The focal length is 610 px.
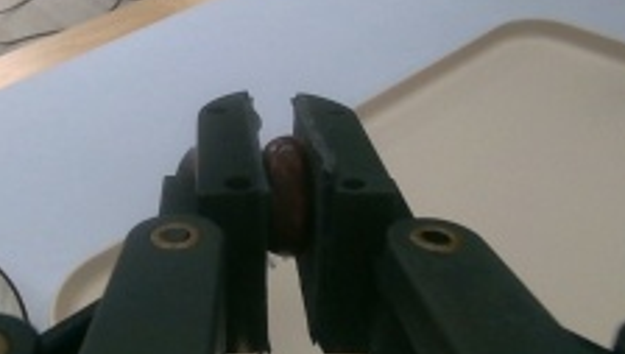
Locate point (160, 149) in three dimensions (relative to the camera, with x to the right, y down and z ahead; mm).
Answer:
(-95, -17, 370)

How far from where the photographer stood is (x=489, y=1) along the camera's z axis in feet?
1.62

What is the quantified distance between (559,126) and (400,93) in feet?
0.30

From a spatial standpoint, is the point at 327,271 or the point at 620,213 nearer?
the point at 327,271

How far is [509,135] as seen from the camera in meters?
0.36

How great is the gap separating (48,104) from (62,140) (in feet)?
0.17

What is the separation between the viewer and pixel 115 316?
0.06 m

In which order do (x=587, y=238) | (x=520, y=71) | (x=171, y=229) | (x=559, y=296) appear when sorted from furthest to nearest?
(x=520, y=71) → (x=587, y=238) → (x=559, y=296) → (x=171, y=229)

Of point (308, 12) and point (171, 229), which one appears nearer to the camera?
point (171, 229)

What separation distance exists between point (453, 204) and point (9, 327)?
10.98 inches

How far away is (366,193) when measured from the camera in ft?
0.28

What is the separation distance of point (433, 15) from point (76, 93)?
10.93 inches

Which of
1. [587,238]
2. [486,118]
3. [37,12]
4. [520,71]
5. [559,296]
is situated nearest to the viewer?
[559,296]

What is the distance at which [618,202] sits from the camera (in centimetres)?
31.9

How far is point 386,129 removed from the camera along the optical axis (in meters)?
0.37

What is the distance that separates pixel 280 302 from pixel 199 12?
317 millimetres

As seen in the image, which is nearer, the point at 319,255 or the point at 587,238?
the point at 319,255

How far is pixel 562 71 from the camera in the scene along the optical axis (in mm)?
409

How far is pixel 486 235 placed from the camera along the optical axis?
0.30 m

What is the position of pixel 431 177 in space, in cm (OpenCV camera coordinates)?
(6.2, 0.0, 33.6)

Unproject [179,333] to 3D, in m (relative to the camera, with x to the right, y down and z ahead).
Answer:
(-0.014, 0.016, 0.060)

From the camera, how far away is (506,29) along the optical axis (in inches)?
17.16
